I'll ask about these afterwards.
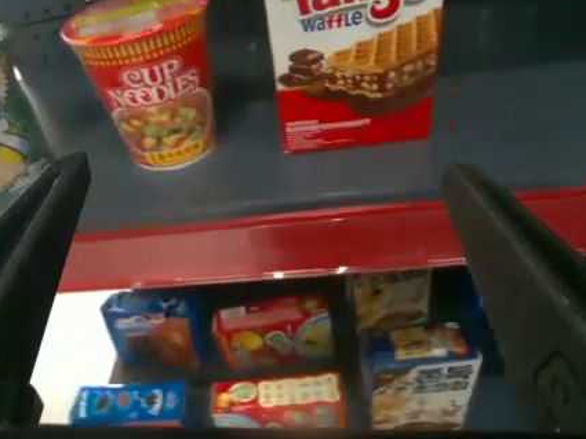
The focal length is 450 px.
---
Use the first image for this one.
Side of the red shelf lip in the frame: right.
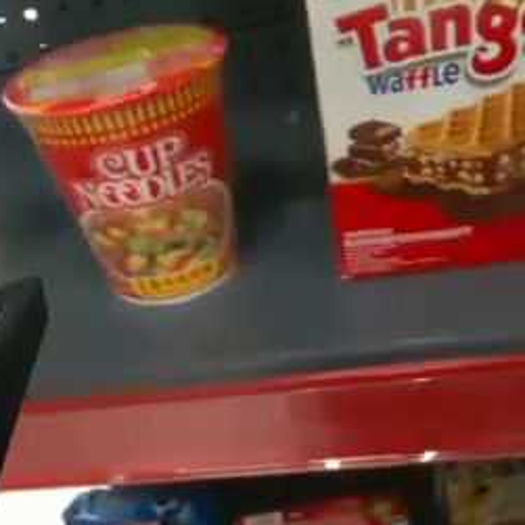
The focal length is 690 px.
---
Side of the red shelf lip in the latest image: right.
